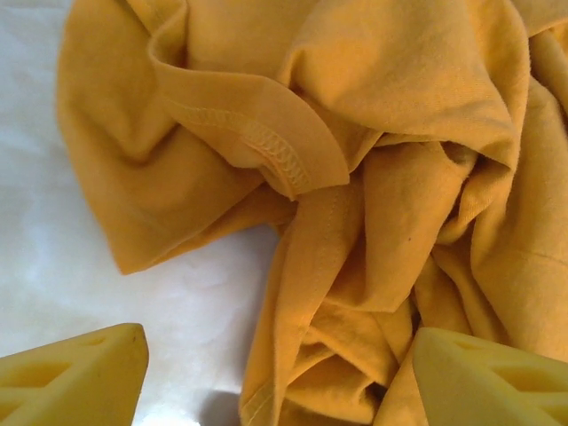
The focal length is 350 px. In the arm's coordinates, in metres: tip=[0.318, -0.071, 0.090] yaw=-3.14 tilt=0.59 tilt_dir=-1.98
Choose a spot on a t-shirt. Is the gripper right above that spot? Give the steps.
T-shirt: pixel (355, 266)
Going straight down, the gripper lands at: (239, 300)
Gap right in the image ≈ 0.044 m
Gap up in the image ≈ 0.018 m
Image right, in the arm's axes = (cos(yaw), sin(yaw)) = (cos(-3.14), sin(-3.14)) = (-1.000, -0.002)
Image up, in the arm's axes = (-sin(yaw), cos(yaw)) = (0.002, -1.000)
Move = gap right × image right + gap up × image up = 0.044 × (-1.000, -0.002) + 0.018 × (0.002, -1.000) = (-0.044, -0.018) m
Target = tip + move = (0.318, -0.071) + (-0.044, -0.018) = (0.274, -0.089) m
Distance to move = √((-0.044)² + (-0.018)²) = 0.048 m
Lined up (within 0.02 m)? 0.048 ≥ 0.02, so no
